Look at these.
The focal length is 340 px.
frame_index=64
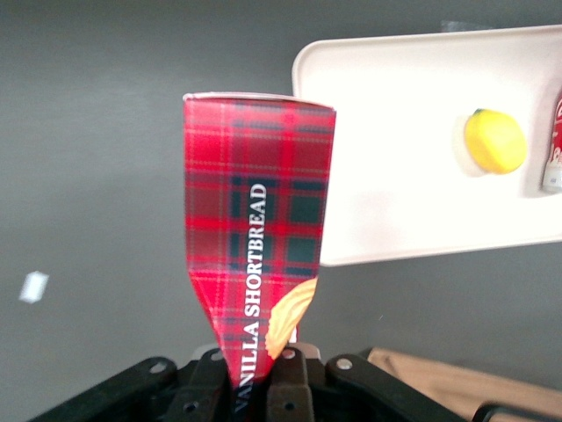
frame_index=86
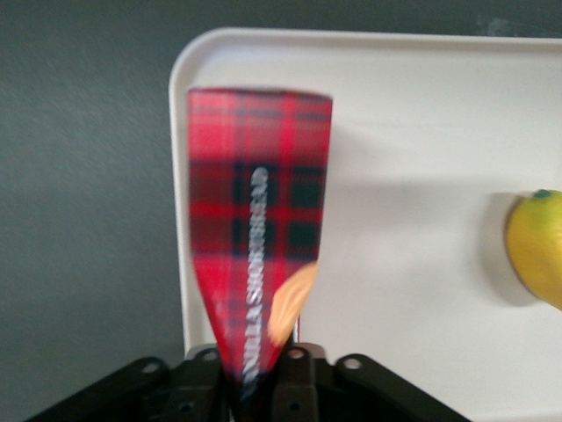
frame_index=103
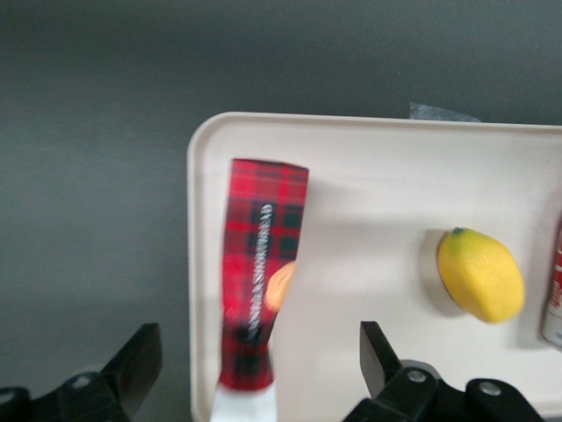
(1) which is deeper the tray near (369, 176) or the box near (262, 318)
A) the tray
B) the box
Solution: A)
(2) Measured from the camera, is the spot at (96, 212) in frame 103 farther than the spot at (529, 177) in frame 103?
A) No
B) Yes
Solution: A)
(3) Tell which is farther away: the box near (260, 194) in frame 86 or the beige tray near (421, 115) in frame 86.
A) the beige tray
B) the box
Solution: A)
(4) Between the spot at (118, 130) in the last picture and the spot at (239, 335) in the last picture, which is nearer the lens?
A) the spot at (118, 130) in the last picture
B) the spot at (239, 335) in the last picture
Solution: B)
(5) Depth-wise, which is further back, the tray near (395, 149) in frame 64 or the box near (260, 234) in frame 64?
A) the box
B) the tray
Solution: B)
